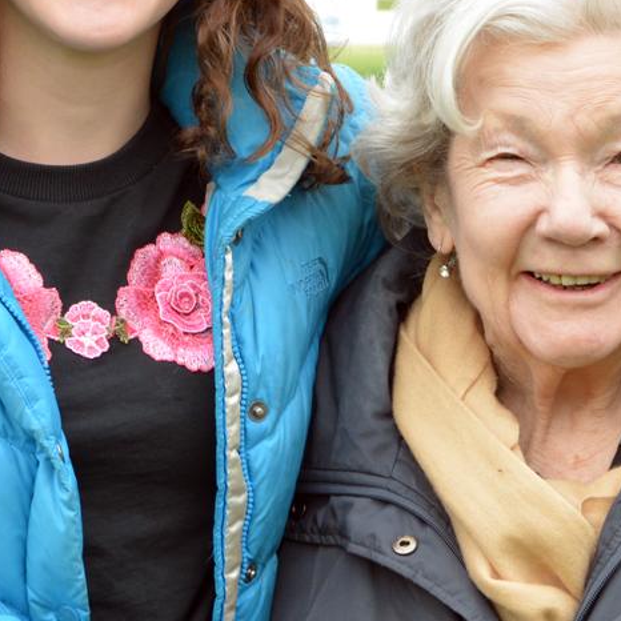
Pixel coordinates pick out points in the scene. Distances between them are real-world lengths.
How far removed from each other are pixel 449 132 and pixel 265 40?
0.32 metres

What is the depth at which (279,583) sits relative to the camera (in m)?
2.52

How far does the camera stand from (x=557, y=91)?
2396mm

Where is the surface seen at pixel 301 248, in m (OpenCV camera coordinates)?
(-0.01, -0.09, 2.55)

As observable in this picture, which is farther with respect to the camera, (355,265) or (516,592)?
(355,265)

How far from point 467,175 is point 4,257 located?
2.25 ft

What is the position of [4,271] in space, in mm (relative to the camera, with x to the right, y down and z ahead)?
(-420, -54, 2303)

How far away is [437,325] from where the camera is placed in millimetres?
2588

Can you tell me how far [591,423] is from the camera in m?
2.56

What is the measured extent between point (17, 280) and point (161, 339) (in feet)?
0.72

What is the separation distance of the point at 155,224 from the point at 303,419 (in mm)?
357

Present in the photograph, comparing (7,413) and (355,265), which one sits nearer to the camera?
(7,413)

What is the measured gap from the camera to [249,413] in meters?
2.35

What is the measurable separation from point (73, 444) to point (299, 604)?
1.43 feet

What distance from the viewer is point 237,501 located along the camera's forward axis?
7.71 ft

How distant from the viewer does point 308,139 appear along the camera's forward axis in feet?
8.47

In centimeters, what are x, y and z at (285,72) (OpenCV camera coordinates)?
(-4, -37, 262)

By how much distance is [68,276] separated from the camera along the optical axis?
235 cm

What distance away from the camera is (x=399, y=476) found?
2.43 meters

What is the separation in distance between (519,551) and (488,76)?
684 mm
